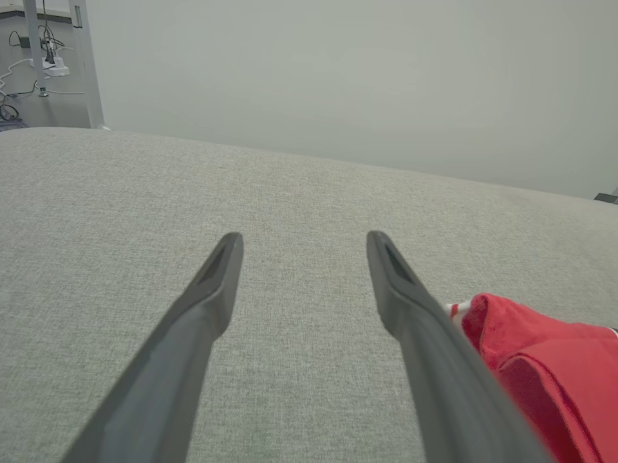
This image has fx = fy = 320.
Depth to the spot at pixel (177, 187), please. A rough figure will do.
29cm

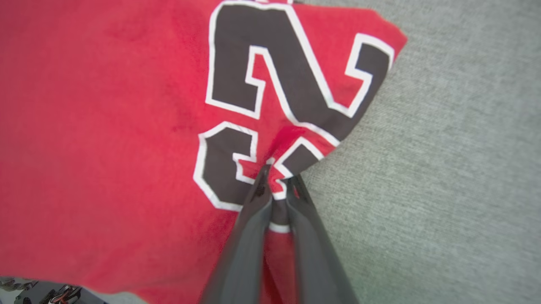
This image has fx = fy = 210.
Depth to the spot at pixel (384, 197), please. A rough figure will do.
8cm

